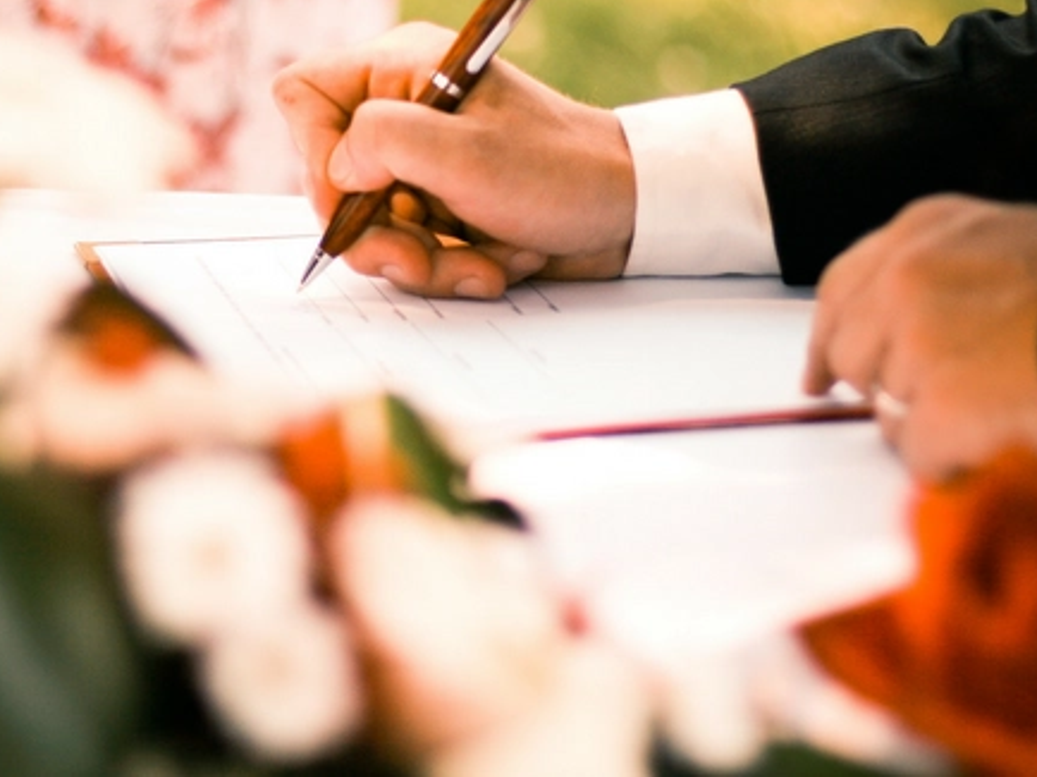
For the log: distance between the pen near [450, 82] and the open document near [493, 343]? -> 3.9 in
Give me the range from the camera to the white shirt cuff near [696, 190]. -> 27.2 in
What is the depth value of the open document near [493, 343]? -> 24.7 in
